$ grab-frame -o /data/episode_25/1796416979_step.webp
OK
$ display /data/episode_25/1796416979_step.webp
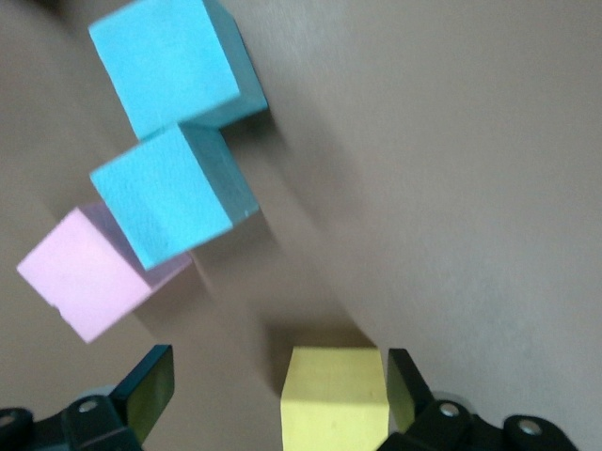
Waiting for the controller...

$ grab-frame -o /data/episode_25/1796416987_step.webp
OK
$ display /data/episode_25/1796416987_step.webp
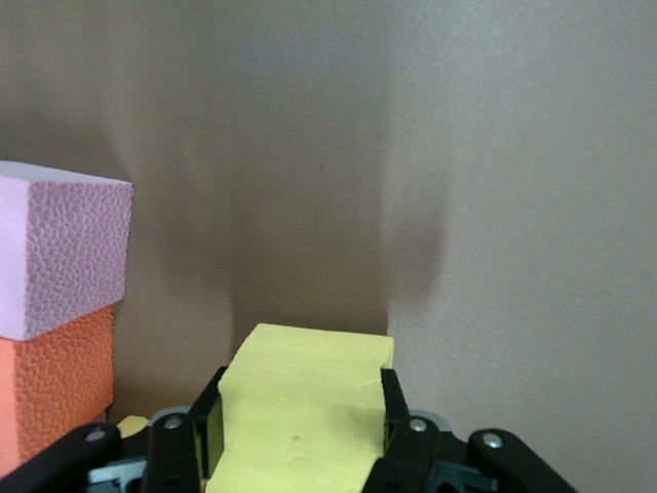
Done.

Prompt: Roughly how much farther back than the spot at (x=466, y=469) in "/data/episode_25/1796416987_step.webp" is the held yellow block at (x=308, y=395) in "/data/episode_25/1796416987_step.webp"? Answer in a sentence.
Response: That's about 2.6 centimetres.

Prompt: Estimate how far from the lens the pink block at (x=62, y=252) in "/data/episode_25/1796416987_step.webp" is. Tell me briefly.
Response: Estimated at 15.5 centimetres.

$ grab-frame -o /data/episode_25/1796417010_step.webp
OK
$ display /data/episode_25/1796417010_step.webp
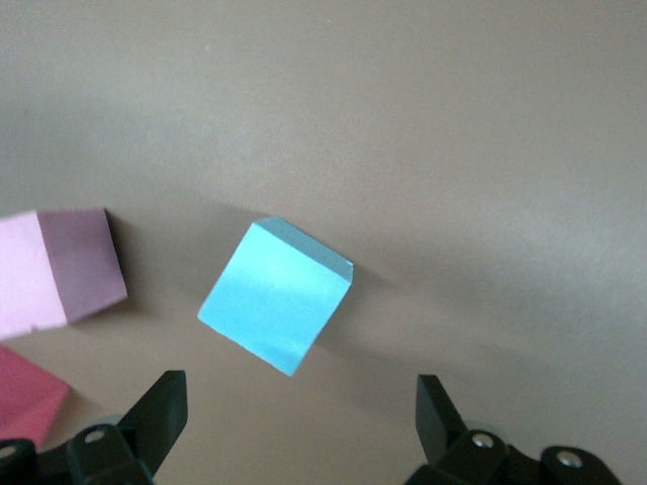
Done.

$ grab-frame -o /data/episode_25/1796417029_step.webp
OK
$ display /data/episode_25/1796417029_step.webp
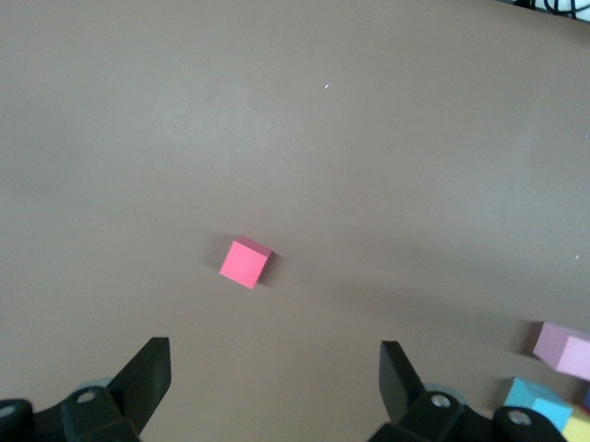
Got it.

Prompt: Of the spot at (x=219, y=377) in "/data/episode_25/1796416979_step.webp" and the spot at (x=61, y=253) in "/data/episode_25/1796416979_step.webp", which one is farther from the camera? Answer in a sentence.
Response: The spot at (x=219, y=377) in "/data/episode_25/1796416979_step.webp" is deeper.

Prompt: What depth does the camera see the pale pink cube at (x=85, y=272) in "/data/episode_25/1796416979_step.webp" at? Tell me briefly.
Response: Roughly 21.0 centimetres.

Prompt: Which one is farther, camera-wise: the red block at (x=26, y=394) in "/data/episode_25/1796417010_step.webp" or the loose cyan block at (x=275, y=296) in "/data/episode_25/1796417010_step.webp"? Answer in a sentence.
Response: The red block is farther.

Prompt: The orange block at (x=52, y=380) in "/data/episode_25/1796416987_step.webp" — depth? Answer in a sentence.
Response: The orange block at (x=52, y=380) in "/data/episode_25/1796416987_step.webp" sits about 16.7 centimetres away.

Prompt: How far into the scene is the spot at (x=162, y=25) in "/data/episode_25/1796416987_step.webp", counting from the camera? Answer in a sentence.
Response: I'd say 17.8 centimetres.

